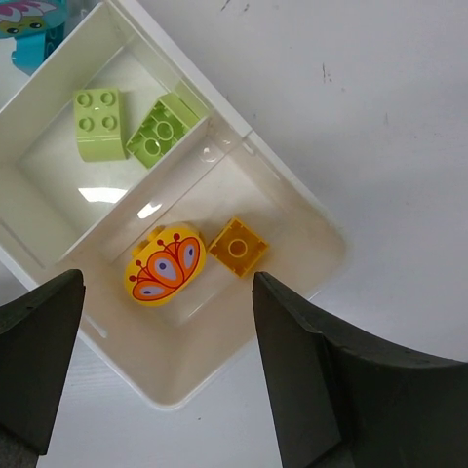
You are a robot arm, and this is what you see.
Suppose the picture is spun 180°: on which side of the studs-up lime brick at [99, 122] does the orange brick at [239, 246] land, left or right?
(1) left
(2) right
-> 1
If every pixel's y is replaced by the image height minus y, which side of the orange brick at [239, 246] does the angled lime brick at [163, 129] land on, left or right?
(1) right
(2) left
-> 2
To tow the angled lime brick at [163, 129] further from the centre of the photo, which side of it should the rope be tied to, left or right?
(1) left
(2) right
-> 1
